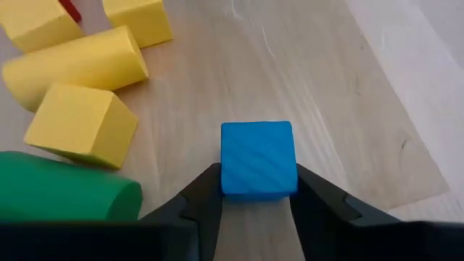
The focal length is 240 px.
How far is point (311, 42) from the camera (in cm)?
15.1
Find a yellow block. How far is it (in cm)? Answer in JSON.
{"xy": [83, 126], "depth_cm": 9.9}
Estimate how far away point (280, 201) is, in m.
0.116
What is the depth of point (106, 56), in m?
0.117
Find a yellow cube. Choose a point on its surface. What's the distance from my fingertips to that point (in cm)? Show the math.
Where the fingertips would meet: at (257, 171), depth ≈ 10.9 cm
Yellow cube: at (141, 14), depth ≈ 12.6 cm
Ahead = object depth - fingertip depth = 12.6 - 10.9 = 1.7 cm
Right of the fingertips ≈ -6.1 cm
Down from the fingertips ≈ -8.1 cm
Straight-line distance = sqrt(ahead^2 + right^2 + down^2) = sqrt(1.7^2 + (-6.1)^2 + (-8.1)^2) = 10.3 cm
